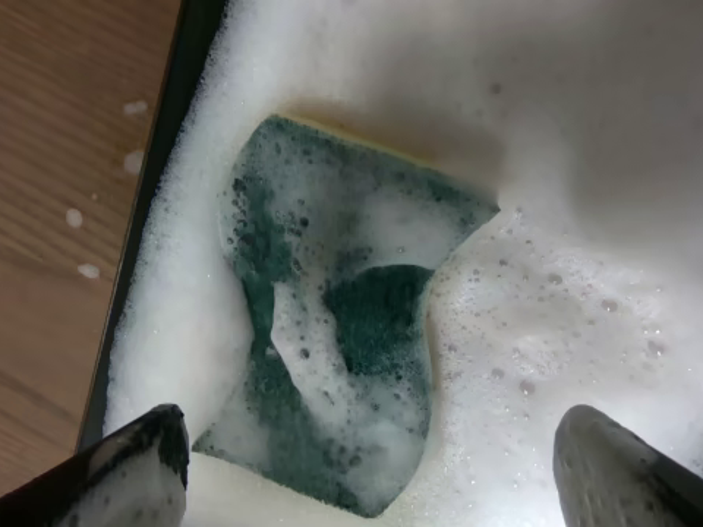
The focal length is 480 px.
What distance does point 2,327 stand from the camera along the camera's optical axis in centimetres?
21.6

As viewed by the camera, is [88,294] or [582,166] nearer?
[582,166]

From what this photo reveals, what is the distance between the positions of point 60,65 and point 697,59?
0.21m

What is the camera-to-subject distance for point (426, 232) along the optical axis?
0.13 metres

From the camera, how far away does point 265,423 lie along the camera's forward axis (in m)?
0.16

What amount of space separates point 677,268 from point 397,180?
93 millimetres

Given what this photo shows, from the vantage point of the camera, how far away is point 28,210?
0.20m

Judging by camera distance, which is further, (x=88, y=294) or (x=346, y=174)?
(x=88, y=294)

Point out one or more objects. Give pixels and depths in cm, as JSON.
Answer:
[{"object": "green sponge", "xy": [341, 337], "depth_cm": 14.1}]

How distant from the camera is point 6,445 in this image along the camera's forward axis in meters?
0.24

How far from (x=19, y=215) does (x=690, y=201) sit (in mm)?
242

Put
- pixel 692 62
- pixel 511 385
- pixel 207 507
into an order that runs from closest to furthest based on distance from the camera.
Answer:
pixel 692 62, pixel 511 385, pixel 207 507

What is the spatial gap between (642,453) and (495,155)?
3.82 inches

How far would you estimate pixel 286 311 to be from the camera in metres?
0.14

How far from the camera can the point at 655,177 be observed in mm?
136

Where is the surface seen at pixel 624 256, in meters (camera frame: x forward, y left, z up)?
(0.143, -0.085, 0.002)

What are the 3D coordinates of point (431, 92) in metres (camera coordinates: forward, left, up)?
(0.144, -0.024, 0.052)

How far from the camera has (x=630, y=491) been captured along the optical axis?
0.07 meters
